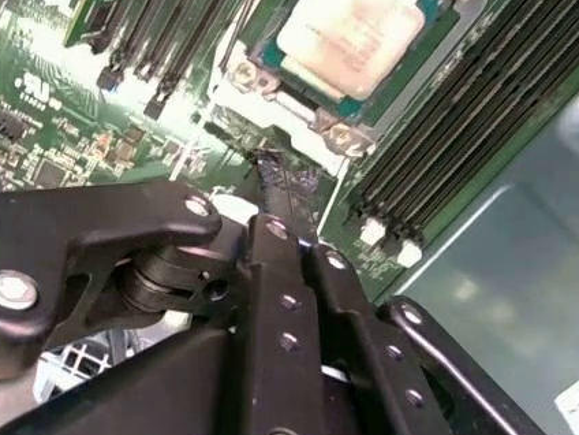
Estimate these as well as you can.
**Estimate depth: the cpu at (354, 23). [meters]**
0.203 meters

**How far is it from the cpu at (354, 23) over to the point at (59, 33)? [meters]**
0.114 meters

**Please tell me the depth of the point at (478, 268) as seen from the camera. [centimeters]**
22.4 centimeters

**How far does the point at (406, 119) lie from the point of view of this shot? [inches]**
9.0 inches

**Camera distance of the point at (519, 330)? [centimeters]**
19.0 centimeters

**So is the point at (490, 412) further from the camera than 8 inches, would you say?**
No

